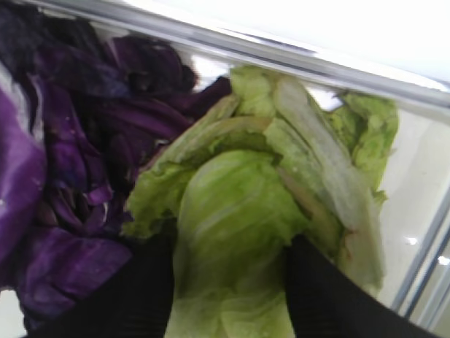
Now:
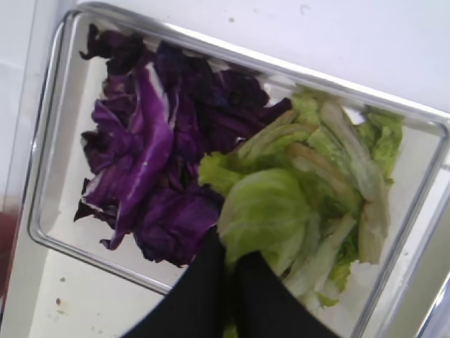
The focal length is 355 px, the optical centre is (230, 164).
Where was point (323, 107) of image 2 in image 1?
[278, 89]
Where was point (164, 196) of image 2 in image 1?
[51, 239]
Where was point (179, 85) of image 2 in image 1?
[37, 70]
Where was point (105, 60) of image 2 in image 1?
out of view
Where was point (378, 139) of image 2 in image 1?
[363, 134]
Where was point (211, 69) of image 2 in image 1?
[96, 36]
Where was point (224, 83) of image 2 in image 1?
[118, 59]
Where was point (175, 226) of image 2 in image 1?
[71, 283]
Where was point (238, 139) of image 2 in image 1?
[158, 142]
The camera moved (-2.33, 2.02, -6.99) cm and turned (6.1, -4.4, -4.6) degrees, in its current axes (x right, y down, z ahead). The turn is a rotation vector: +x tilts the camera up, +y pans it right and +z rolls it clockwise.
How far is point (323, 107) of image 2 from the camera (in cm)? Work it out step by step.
Same point in image 1: (278, 89)
Lens distortion: small
Corrected for the turn = (278, 89) rotated by (-6.1, 4.4, 4.6) degrees = (309, 132)
Shift in y = 132 - 107 = 25 px
Pixels from centre = 132 - 164 = -32 px
Depth = (focal length * move down - pixels from centre * move ahead) / shift = (355 * 2.02 - (-32) * (-6.99)) / 25 = (717.1 - 223.68) / 25 = 493.42 / 25 = 19.7 cm
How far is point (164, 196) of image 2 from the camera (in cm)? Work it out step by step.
Same point in image 1: (51, 239)
Lens distortion: small
Corrected for the turn = (51, 239) rotated by (-6.1, 4.4, 4.6) degrees = (73, 262)
Shift in x = 73 - 164 = -91 px
Pixels from centre = 73 - 230 = -157 px
Depth = (focal length * move right - pixels from centre * move ahead) / shift = (355 * (-2.33) - (-157) * (-6.99)) / (-91) = (-827.15 - 1097.43) / (-91) = -1924.58 / (-91) = 21.1 cm
